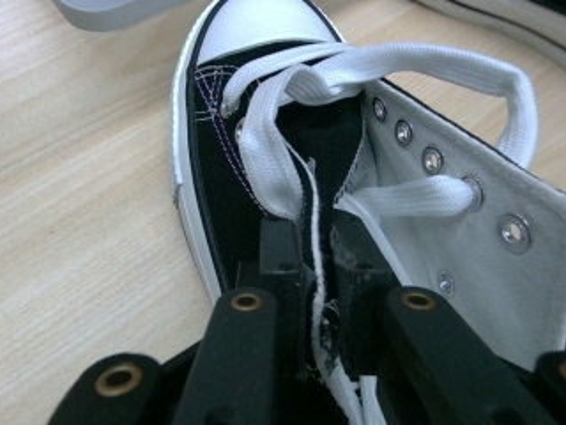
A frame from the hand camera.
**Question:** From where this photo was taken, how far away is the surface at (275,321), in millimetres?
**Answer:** 64 millimetres.

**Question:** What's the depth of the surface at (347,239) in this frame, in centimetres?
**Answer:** 8.7 centimetres.

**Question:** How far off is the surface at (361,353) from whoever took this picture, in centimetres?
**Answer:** 7.7 centimetres.

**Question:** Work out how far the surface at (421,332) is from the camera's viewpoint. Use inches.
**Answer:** 2.4 inches.

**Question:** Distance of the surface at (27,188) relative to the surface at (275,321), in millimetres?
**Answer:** 151 millimetres.

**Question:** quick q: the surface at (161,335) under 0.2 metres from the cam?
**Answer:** Yes.

